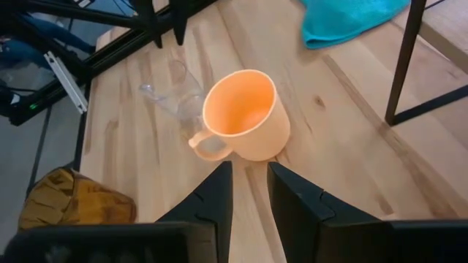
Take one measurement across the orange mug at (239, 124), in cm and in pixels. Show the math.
True size ≈ 9.8 cm
Opposite edges: (239, 71), (239, 155)
Apparent size = 155 − 71 = 84 px
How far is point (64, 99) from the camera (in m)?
0.630
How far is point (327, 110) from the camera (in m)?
0.308
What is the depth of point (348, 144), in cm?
27.8
